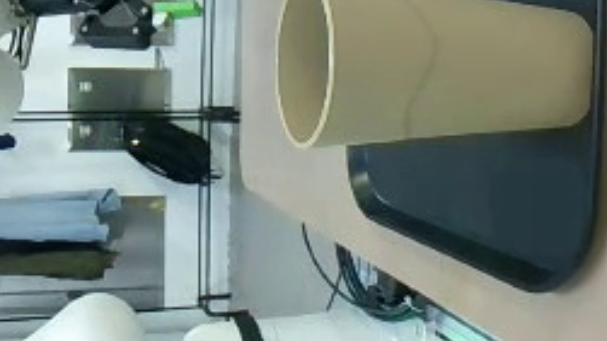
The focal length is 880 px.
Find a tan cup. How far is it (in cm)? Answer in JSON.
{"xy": [383, 61], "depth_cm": 39.8}
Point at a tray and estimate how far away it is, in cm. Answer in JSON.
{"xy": [506, 204], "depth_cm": 54.3}
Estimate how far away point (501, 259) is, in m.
0.54
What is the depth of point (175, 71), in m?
4.12
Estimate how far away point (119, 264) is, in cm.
415.8
